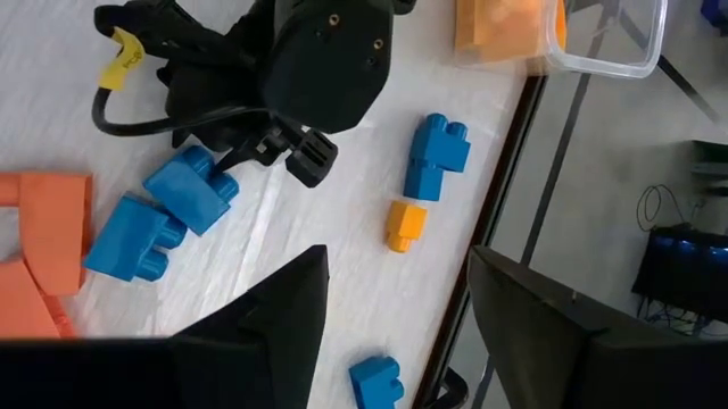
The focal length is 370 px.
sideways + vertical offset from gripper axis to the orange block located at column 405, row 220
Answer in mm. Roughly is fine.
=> 39 mm to the right, then 113 mm down.
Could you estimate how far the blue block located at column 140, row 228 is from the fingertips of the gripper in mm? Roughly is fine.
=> About 275 mm.
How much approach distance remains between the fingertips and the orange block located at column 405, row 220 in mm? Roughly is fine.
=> About 297 mm.
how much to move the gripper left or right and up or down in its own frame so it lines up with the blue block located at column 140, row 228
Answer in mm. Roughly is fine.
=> 194 mm to the left, then 70 mm down.
